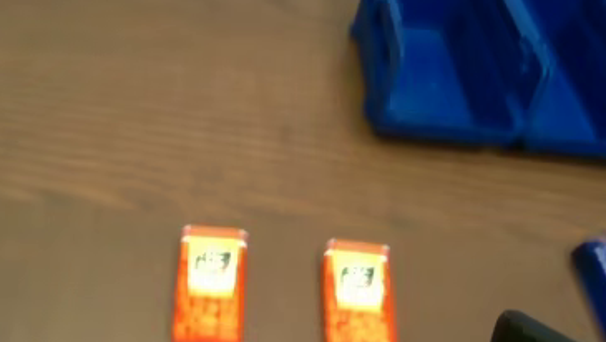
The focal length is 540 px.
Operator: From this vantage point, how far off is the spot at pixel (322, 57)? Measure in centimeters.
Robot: 45.5 cm
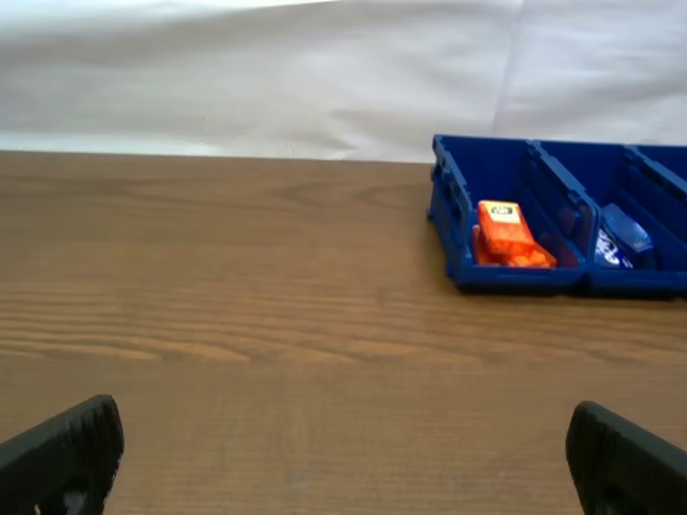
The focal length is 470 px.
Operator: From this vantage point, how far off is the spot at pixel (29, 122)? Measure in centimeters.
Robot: 56.1 cm
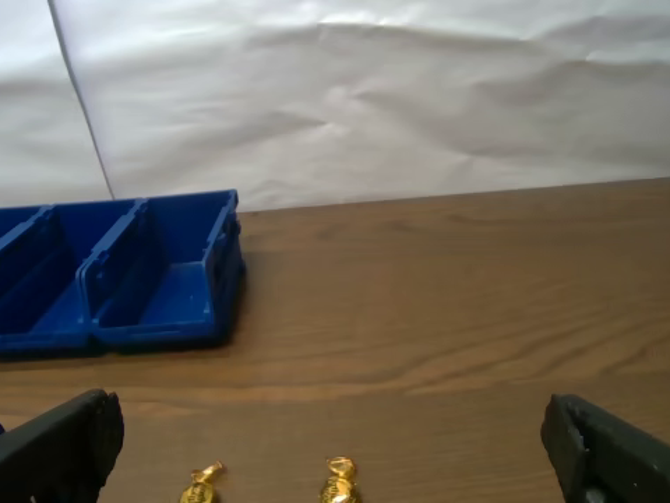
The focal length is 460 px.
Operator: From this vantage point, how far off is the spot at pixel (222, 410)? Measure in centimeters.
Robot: 32.2 cm
